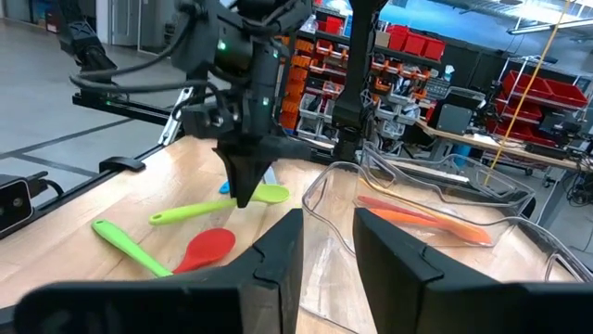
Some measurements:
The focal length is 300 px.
is the handle at [106, 228] on the gripper's right side
True or false? Answer: false
What's the sideways correction so the jaws line up with the green spoon at [271, 194]? Answer: left by 53 mm
Vertical offset of the handle at [106, 228] w.r.t. gripper axis, end-effector frame. Answer: down by 115 mm
